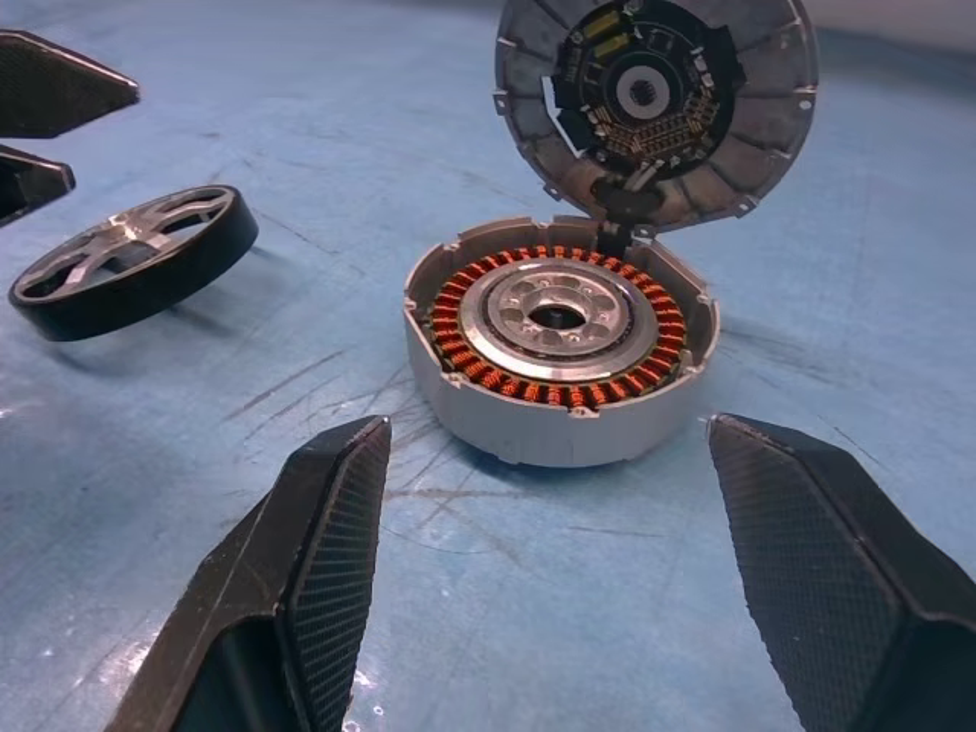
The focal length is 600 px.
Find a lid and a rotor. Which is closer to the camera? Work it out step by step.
Lid: at (656, 107), depth ≈ 17.6 cm
Rotor: at (134, 260), depth ≈ 20.4 cm
Depths: 17.6 < 20.4
Closer: lid
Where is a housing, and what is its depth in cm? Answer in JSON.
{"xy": [563, 343], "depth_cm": 17.8}
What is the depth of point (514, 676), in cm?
13.8
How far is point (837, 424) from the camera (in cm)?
19.2
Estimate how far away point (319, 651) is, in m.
0.069
